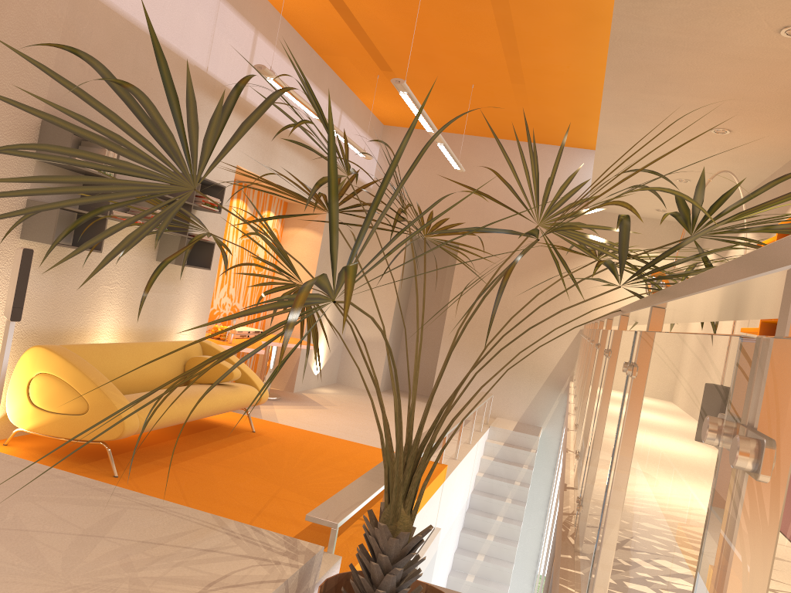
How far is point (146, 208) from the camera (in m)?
5.456
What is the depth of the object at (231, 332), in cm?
737.7
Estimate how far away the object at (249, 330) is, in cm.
845.6
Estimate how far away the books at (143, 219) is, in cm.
546.4
